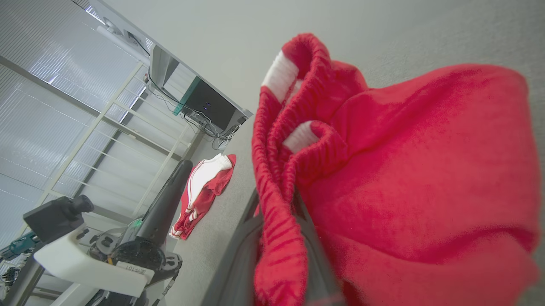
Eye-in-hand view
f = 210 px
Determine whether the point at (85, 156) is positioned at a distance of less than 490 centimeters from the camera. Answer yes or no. Yes
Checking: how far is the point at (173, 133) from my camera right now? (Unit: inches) 98.6
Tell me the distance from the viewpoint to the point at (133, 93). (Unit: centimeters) 228.3
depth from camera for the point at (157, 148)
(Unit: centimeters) 250.5
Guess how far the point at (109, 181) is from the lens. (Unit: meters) 2.275
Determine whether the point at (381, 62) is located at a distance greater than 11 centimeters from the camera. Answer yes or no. Yes
